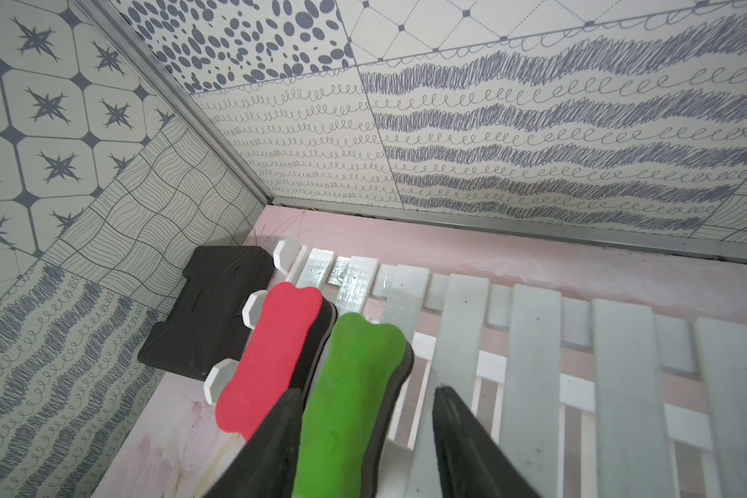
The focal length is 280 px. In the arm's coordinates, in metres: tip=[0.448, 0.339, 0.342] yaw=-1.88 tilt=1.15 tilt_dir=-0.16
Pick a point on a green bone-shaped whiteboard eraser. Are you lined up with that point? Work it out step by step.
Green bone-shaped whiteboard eraser: at (358, 345)
Where the gripper would land if lowered vertically: (381, 412)
Offset right in the picture ≈ -0.009 m
Offset up in the picture ≈ 0.025 m
Picture right, in the arm's axes = (cos(yaw), sin(yaw)) = (cos(-1.88), sin(-1.88)) = (-0.304, -0.953)
Picture up, in the arm's axes = (-sin(yaw), cos(yaw)) = (0.953, -0.304)
Move = offset right × picture right + offset up × picture up = -0.009 × (-0.304, -0.953) + 0.025 × (0.953, -0.304) = (0.027, 0.001) m
Target = tip + move = (0.448, 0.339) + (0.027, 0.001) = (0.475, 0.340) m
Length of the move = √(0.027² + 0.001²) = 0.027 m
Lined up (within 0.02 m)? 0.027 ≥ 0.02, so no
